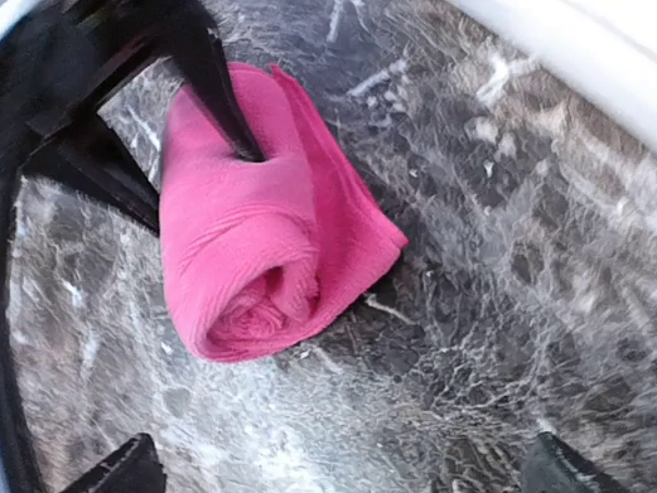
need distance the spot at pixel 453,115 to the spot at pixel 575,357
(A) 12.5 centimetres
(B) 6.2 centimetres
A
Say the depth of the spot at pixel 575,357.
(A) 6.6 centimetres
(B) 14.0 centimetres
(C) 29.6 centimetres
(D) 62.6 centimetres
B
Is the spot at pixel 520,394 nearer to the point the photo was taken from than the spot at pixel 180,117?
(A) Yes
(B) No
A
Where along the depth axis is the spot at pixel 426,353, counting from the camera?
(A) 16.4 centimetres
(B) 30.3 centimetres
A
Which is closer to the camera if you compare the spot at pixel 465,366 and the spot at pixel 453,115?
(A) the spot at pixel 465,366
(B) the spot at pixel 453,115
A
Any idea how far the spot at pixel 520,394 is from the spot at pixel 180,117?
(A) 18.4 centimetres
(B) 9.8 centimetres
A
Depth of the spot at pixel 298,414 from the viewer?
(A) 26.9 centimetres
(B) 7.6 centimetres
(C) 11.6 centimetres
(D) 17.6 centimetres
D
